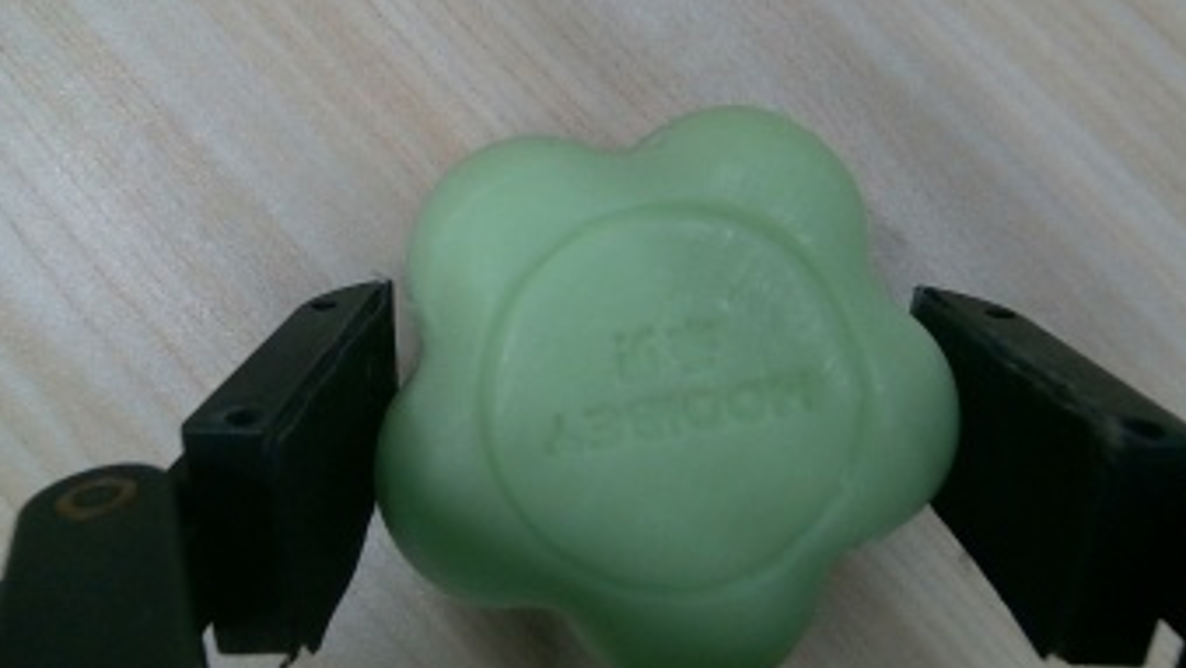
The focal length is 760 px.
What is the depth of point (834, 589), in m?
0.114
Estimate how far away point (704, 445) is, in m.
0.065
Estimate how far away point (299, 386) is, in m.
0.068
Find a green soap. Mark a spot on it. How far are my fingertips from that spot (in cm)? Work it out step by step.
Where the fingertips would meet: at (632, 316), depth ≈ 11.2 cm
Green soap: at (669, 424), depth ≈ 6.5 cm
Ahead = object depth − fingertip depth = 6.5 − 11.2 = -4.7 cm
Right of the fingertips ≈ -0.1 cm
Down from the fingertips ≈ 0.7 cm
Straight-line distance = √(ahead² + right² + down²) = √((-4.7)² + (-0.1)² + 0.7²) = 4.8 cm
